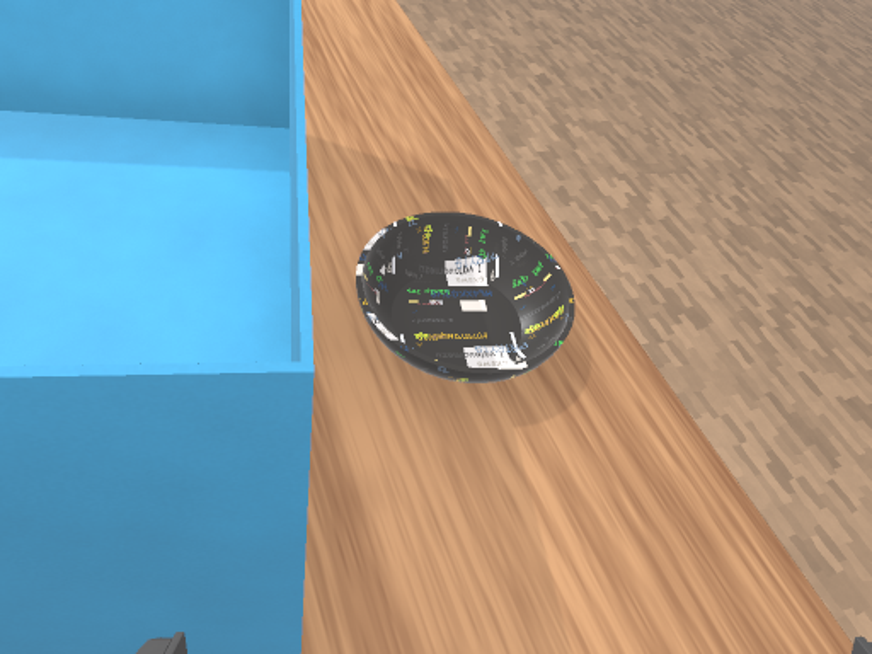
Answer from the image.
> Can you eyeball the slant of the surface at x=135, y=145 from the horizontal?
0 degrees
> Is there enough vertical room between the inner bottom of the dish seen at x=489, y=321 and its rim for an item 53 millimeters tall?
no
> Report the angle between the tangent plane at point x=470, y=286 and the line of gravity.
89 degrees
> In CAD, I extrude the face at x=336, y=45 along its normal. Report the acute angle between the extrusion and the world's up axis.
0 degrees
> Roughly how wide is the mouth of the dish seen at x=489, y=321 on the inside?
100 millimeters
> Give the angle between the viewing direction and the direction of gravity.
42 degrees
